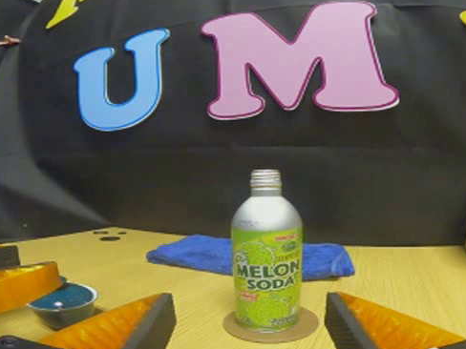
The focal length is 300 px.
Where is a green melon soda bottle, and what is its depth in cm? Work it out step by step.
Location: (267, 264)
Endpoints: (231, 252), (302, 252)
Apparent size = 302 − 231 = 71 px
Physical size ≈ 6.6 cm
Depth = focal length × physical size / apparent size = 300 × 6.6 / 71 = 27.9 cm
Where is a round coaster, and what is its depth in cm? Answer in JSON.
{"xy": [273, 338], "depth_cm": 27.7}
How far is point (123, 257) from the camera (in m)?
0.588
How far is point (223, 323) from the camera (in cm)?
31.7
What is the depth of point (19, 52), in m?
0.747
